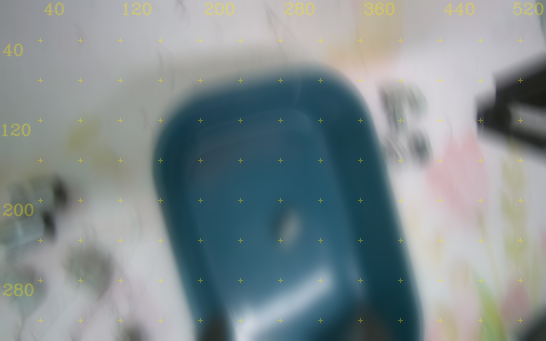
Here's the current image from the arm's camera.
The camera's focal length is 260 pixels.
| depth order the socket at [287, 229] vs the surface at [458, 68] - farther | The surface at [458, 68]. |
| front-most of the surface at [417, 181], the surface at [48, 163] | The surface at [48, 163]. |
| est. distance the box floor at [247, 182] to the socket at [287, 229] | 5.4 cm. |
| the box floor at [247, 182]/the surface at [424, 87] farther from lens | The surface at [424, 87]. |
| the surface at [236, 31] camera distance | 25.2 cm. |
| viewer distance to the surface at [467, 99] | 33.0 cm. |
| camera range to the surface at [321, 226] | 25.5 cm. |
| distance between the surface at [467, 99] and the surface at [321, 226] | 26.4 cm. |
